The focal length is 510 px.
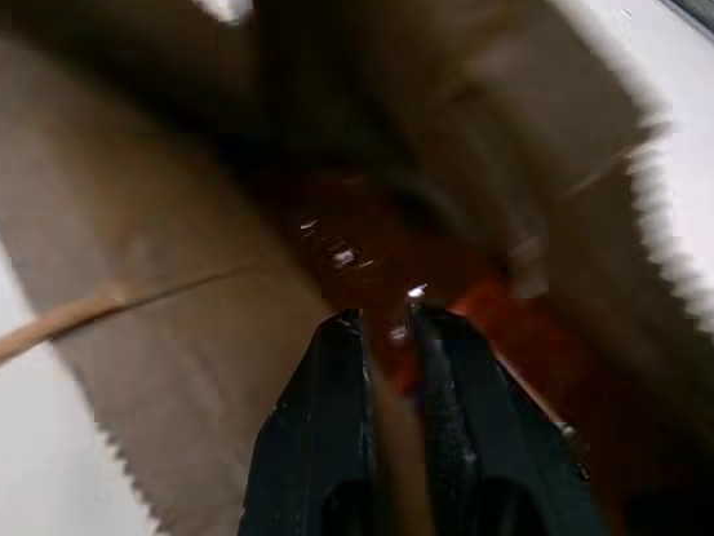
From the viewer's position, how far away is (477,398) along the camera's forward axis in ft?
0.222

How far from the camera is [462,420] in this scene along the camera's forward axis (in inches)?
2.56

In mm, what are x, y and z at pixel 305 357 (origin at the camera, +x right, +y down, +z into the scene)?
(-8, 14, 78)

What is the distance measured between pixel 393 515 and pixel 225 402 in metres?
0.030

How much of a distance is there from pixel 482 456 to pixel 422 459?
0.072 ft

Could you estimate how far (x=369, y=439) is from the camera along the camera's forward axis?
6.2 cm

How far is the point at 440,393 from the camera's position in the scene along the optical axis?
0.237 ft

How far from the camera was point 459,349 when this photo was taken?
0.252 ft

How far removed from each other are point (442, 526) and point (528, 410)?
2.0 centimetres

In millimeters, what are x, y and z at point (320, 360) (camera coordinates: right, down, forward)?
(-5, 14, 75)

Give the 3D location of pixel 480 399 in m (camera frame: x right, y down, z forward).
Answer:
(0.016, 0.017, 0.068)

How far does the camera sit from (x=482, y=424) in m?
0.064

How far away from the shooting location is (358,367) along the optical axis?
0.240ft

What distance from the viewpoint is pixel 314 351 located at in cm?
7.7

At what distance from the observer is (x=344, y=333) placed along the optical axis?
0.081 meters
